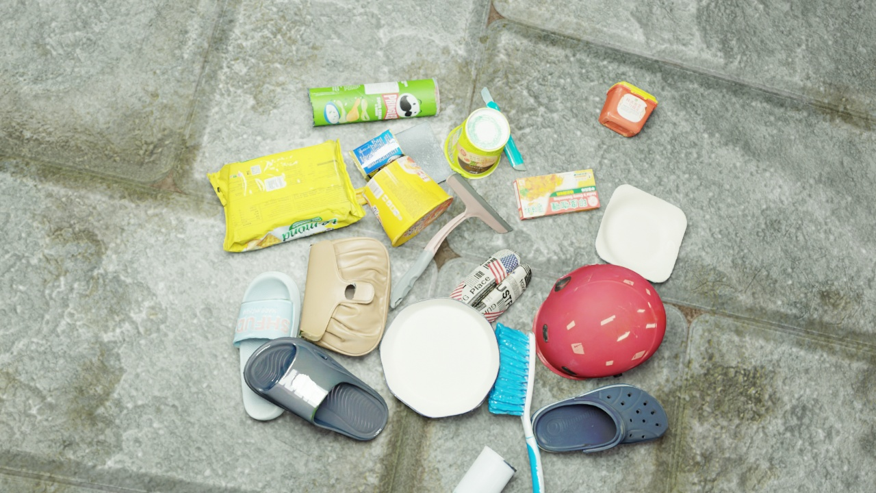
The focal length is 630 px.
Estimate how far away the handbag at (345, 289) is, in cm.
106.9
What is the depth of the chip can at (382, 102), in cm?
115.4
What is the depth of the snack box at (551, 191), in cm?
120.2
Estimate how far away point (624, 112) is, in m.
1.190
